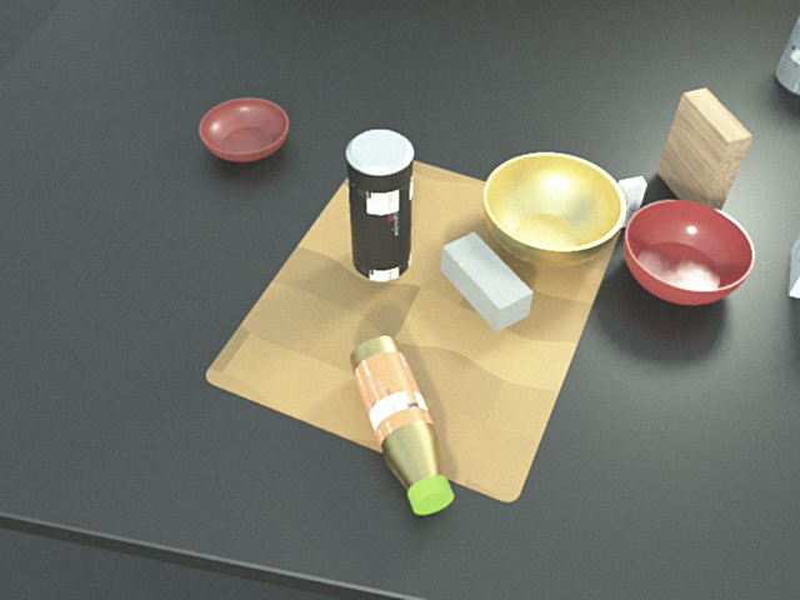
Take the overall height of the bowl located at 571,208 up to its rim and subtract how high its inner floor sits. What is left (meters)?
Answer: 0.05
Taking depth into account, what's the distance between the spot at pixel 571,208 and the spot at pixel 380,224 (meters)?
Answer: 0.21
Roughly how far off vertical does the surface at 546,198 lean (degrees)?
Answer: 53
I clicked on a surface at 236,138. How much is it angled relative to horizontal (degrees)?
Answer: 0
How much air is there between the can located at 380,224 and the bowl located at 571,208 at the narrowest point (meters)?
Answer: 0.07
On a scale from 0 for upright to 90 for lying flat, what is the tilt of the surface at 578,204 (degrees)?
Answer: 50
